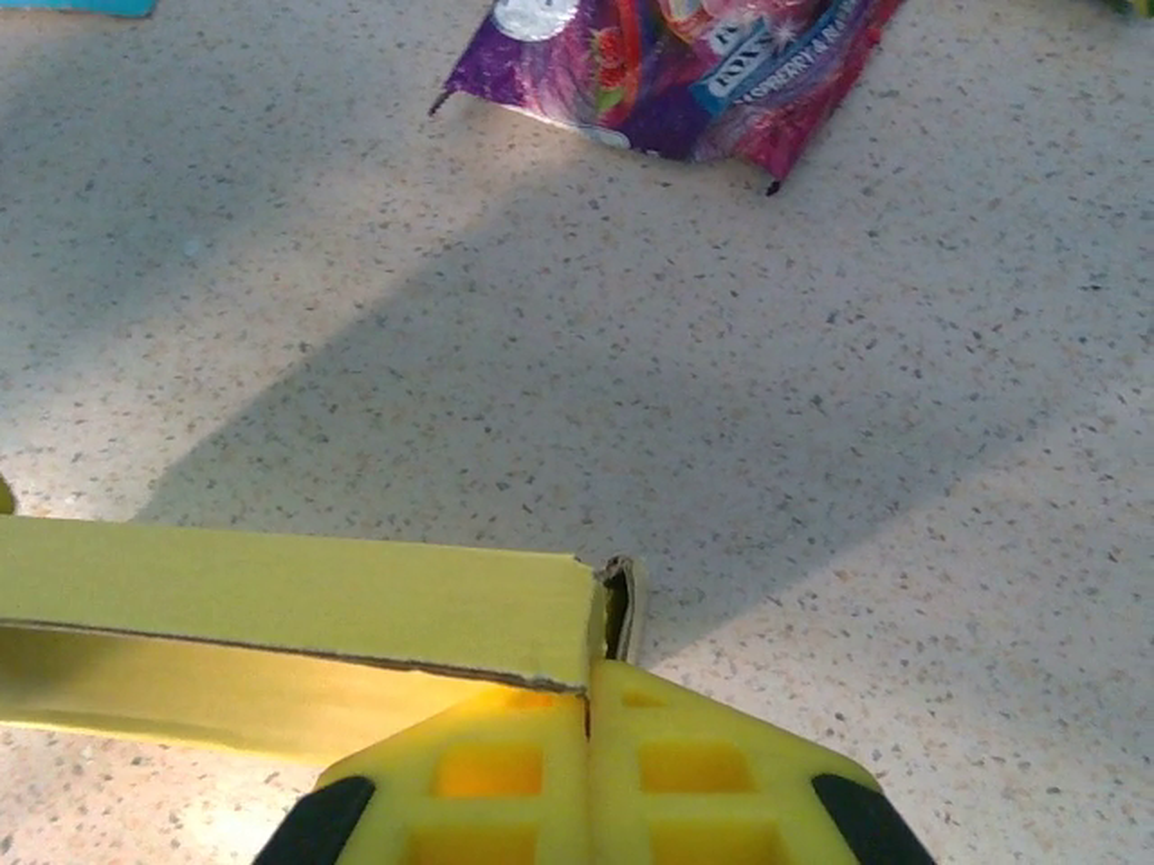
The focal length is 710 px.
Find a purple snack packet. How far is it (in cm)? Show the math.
Location: (675, 80)
Endpoints: (444, 90), (846, 90)
Size in pixels = 846 - 444 = 402 px
Physical size: about 14.5 cm
Distance from the camera = focal length * physical size / size in pixels = 710 * 14.5 / 402 = 25.6 cm
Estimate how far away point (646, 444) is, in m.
0.242
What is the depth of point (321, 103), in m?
0.301
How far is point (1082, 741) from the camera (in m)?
0.201
